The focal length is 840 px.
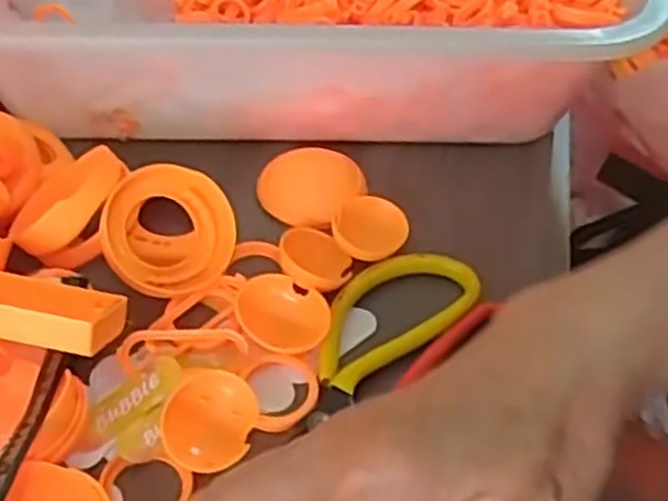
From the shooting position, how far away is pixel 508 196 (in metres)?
0.451

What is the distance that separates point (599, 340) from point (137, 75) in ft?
0.881

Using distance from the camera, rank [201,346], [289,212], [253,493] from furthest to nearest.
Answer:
[289,212] → [201,346] → [253,493]

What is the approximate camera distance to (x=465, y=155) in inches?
17.96

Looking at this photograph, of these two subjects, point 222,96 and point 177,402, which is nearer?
point 177,402

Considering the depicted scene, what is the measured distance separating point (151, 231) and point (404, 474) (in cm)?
22.8

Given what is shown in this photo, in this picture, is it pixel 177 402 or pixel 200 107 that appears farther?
pixel 200 107

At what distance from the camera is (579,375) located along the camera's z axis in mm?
218

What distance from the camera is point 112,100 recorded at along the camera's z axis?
42.5 cm

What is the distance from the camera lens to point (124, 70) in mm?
402

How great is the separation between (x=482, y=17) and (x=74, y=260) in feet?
0.801

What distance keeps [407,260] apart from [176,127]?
15.1cm

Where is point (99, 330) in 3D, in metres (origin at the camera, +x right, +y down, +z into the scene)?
(-0.085, 0.029, 0.302)

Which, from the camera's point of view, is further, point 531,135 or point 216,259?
point 531,135

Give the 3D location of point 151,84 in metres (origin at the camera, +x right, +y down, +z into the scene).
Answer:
(-0.091, -0.083, 0.414)

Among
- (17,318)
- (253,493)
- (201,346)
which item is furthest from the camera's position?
(201,346)

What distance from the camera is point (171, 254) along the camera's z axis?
1.263 feet

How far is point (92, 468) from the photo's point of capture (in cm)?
32.3

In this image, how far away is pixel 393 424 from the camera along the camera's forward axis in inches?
8.26

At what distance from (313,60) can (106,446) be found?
0.192m

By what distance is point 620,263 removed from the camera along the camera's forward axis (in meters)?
0.255

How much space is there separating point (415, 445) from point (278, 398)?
6.39 inches

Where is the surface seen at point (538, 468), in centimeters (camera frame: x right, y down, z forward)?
(4.9, 5.2, 20.1)
